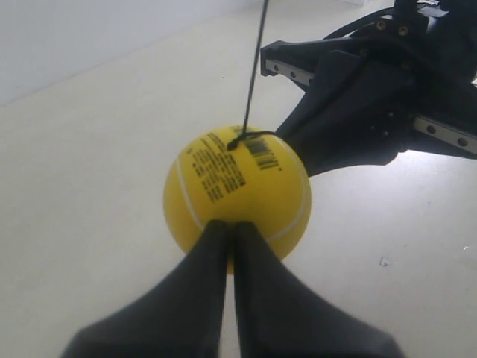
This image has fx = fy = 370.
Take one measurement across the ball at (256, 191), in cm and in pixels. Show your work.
Real span ≈ 5.8 cm
Edges: (164, 185), (310, 196)
Apparent span = √((310 − 164)² + (196 − 185)²) = 146 px
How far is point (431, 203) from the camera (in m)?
0.40
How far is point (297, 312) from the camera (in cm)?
7.1
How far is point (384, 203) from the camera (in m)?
0.39
